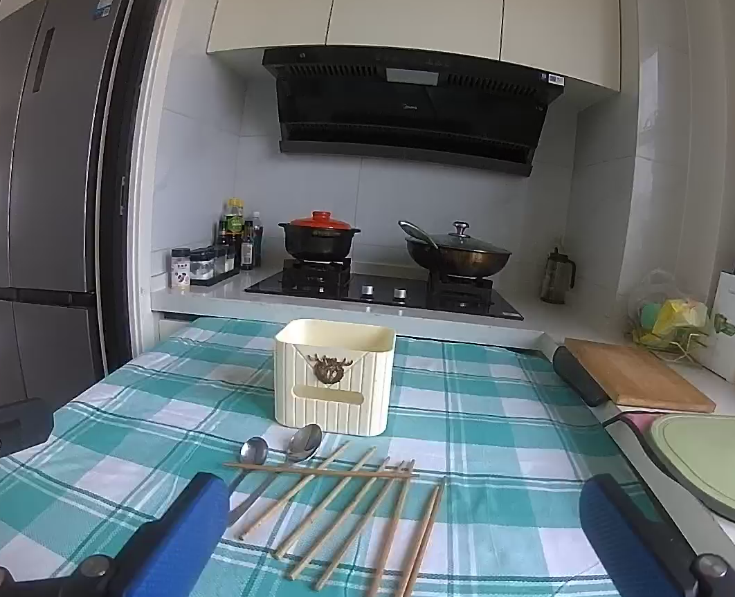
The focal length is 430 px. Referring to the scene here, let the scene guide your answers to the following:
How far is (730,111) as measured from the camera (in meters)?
0.726

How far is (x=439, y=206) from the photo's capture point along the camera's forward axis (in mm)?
1523

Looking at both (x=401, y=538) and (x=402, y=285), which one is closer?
(x=401, y=538)

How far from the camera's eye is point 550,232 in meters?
1.491

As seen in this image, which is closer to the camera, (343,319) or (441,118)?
(343,319)

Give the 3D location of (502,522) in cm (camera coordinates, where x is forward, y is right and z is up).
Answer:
(39.8, 14.5, -24.1)

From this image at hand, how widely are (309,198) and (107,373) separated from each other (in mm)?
931

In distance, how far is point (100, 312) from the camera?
1.019m

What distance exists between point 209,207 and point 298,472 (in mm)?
1155

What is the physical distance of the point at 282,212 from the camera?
1.579 metres

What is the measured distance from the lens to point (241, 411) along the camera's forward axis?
1.997 feet

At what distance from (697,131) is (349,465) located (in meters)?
1.234

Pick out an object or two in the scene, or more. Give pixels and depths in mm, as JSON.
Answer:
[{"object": "cream holder", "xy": [335, 375], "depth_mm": 553}]

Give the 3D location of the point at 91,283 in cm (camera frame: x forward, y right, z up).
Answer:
(101.8, -77.9, 6.4)

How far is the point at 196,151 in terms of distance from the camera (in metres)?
1.220

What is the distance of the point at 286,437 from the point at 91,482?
274 mm

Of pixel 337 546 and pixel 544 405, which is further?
pixel 544 405

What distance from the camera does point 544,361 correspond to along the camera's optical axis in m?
0.946
